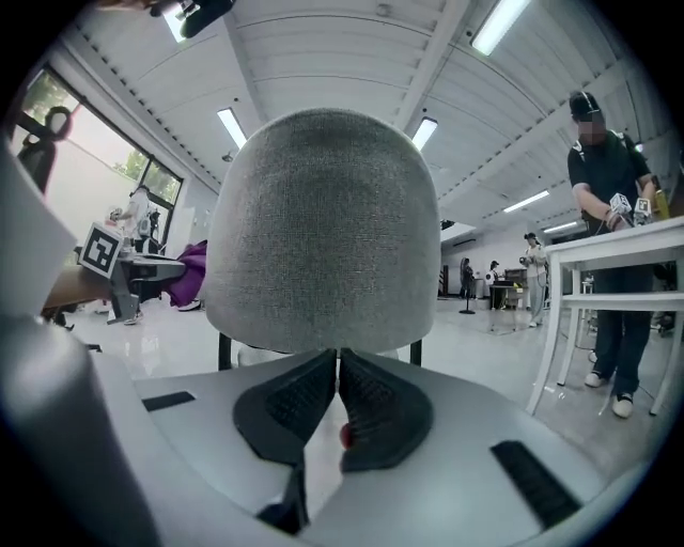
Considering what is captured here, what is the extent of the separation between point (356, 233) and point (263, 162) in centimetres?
12.4

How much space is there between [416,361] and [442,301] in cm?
448.6

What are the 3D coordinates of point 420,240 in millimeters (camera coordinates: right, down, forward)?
(93, -36, 179)

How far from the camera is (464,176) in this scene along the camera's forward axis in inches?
103.26

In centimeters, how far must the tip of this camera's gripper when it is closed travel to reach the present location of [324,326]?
5.1

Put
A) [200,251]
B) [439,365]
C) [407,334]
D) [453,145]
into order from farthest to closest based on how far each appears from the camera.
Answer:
[453,145]
[439,365]
[200,251]
[407,334]

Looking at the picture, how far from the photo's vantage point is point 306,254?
14.7 centimetres

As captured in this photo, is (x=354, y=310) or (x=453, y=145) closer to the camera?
(x=354, y=310)

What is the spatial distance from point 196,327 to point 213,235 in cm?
212.1

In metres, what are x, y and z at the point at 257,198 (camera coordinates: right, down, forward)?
(-0.087, -0.074, 0.146)

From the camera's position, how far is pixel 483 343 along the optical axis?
1458mm

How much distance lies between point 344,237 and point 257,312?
0.392ft

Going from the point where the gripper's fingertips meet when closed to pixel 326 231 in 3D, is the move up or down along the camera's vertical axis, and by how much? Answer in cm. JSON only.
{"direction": "up", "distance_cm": 8.9}

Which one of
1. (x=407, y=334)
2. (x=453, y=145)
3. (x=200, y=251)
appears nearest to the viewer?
(x=407, y=334)

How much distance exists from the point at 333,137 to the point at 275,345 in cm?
22.2

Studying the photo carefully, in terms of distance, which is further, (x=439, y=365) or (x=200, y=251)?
(x=439, y=365)

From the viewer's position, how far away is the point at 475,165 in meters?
2.210

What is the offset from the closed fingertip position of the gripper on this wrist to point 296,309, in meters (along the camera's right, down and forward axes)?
(-0.037, -0.015, 0.046)

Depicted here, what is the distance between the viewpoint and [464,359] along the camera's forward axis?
1169 millimetres

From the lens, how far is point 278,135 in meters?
0.134

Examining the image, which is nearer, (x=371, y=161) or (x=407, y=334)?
(x=371, y=161)

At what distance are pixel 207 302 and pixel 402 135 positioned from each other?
0.339 metres

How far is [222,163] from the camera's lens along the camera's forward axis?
8.487ft

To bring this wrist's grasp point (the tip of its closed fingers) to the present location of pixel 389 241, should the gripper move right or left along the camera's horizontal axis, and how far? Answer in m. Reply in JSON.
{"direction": "right", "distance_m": 0.056}

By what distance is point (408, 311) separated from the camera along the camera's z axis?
0.187 metres

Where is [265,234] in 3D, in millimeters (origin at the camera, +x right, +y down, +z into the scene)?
(-75, -36, 147)

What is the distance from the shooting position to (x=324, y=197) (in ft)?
0.461
